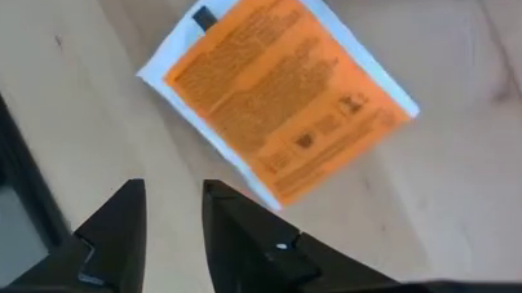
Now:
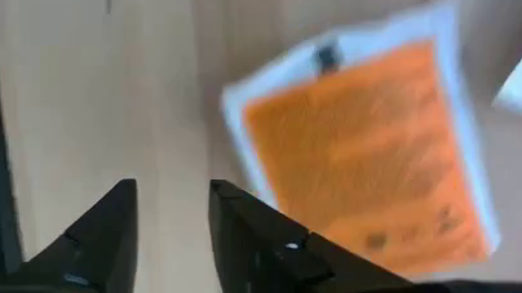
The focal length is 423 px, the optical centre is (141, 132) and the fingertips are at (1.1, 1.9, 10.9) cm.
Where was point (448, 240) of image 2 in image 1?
[363, 119]
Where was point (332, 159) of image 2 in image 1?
[241, 89]
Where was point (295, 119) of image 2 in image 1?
[202, 70]
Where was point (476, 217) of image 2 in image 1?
[381, 92]
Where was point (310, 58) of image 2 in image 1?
[195, 23]
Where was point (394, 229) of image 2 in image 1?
[313, 128]
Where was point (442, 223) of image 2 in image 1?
[350, 108]
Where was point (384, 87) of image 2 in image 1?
[255, 20]
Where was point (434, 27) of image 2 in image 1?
out of view
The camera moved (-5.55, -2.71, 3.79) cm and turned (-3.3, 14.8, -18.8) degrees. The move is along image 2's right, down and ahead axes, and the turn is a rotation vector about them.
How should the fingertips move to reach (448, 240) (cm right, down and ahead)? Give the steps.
In image 1: (363, 119)
Lens distortion: small
Without the rotation = (363, 119) rotated by (3.3, -14.8, 18.8) degrees = (236, 146)
Parallax in x = 236 - 448 = -212 px
Pixels from centre = 236 - 141 = 95 px
Depth = (focal length · move right - pixels from centre · move ahead) / parallax = (423 · (-5.55) - 95 · 3.79) / (-212) = (-2347.65 - 360.05) / (-212) = -2707.7 / (-212) = 12.8 cm
Right of the camera ≈ 9.5 cm
Down from the camera ≈ 3.3 cm
Offset = (right, down, depth) - fingertips = (9.5, 3.3, 12.8) - (1.1, 1.9, 10.9) = (8.4, 1.4, 1.9) cm
Between the fingers? no
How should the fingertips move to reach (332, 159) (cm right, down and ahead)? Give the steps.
In image 1: (241, 89)
Lens distortion: small
Without the rotation = (241, 89) rotated by (3.3, -14.8, 18.8) degrees = (144, 82)
Parallax in x = 144 - 332 = -188 px
Pixels from centre = 144 - 141 = 3 px
Depth = (focal length · move right - pixels from centre · move ahead) / parallax = (423 · (-5.55) - 3 · 3.79) / (-188) = (-2347.65 - 11.37) / (-188) = -2359.02 / (-188) = 12.5 cm
Right of the camera = (x - centre x) · depth / focal length = (332 - 141) · 12.5 / 423 = 5.6 cm
Down from the camera = (y - centre y) · depth / focal length = (159 - 132) · 12.5 / 423 = 0.8 cm
Offset = (right, down, depth) - fingertips = (5.6, 0.8, 12.5) - (1.1, 1.9, 10.9) = (4.5, -1.1, 1.6) cm
Between the fingers? no
